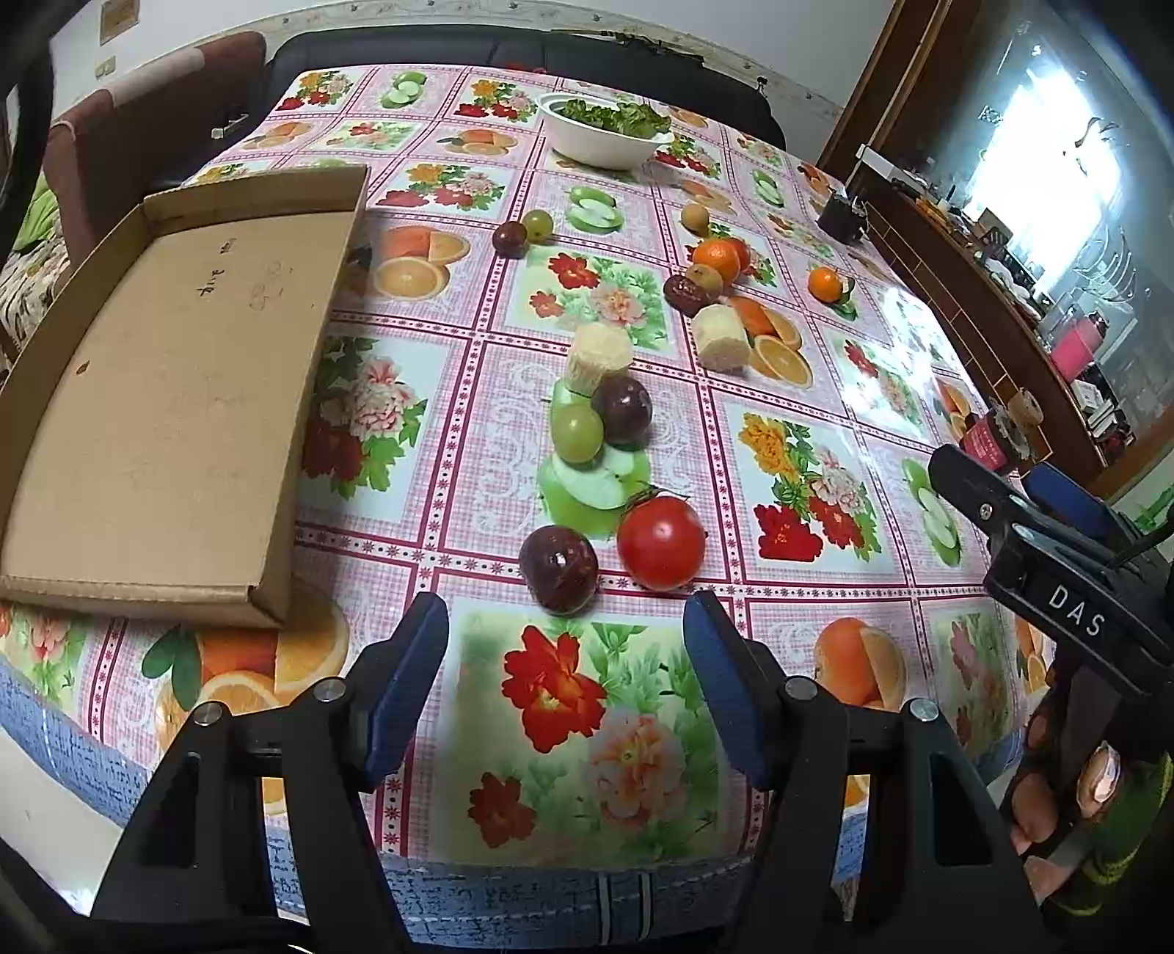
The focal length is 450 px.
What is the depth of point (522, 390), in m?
0.208
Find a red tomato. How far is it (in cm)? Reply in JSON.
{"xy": [662, 534], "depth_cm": 15.1}
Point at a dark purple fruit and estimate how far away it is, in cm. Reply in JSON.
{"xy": [560, 568], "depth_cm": 14.1}
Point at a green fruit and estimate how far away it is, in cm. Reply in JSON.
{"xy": [577, 428], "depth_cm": 18.3}
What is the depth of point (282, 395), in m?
0.170
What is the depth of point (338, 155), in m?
0.308
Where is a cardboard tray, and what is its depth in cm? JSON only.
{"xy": [189, 494], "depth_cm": 13.5}
